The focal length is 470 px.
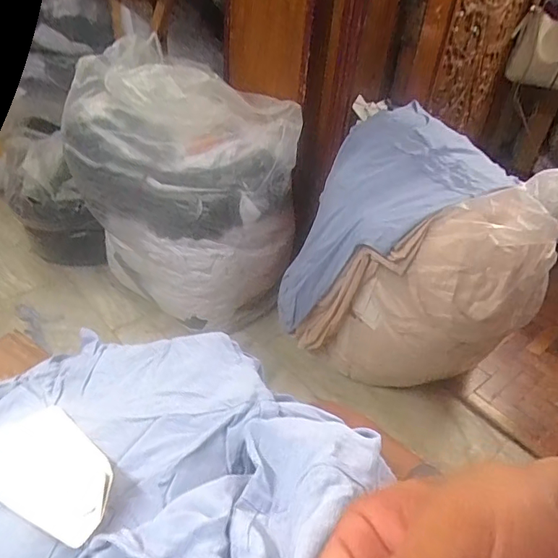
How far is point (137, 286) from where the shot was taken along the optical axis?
4.313 ft

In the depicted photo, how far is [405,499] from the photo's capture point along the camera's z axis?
200 millimetres

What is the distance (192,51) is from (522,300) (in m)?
1.206

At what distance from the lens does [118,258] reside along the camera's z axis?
131.9cm

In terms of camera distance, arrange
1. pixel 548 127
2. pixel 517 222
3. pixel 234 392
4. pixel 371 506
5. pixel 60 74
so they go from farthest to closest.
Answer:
pixel 548 127 > pixel 60 74 > pixel 517 222 > pixel 234 392 > pixel 371 506

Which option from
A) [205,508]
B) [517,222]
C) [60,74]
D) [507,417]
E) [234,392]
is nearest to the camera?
[205,508]

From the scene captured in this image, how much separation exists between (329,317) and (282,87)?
0.595 m

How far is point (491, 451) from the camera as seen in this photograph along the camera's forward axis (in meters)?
1.133

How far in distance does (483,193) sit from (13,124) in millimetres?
1354

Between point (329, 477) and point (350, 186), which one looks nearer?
point (329, 477)

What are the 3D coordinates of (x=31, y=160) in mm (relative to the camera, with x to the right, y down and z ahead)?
(-692, -330, 1310)

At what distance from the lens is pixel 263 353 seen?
4.158 feet

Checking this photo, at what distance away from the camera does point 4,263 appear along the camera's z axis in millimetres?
1435

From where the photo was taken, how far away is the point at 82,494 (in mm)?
296

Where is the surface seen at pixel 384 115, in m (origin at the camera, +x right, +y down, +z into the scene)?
(0.242, -0.377, 1.078)

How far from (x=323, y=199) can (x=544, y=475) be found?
90.3 cm

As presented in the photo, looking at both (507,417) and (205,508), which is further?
(507,417)

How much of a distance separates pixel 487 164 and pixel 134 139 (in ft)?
2.697

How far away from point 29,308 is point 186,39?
3.135 feet

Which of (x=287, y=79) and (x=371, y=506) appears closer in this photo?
(x=371, y=506)

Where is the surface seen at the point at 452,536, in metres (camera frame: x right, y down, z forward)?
(0.062, 0.092, 0.168)

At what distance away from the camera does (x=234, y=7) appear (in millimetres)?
1117

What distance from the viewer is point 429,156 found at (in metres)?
1.062
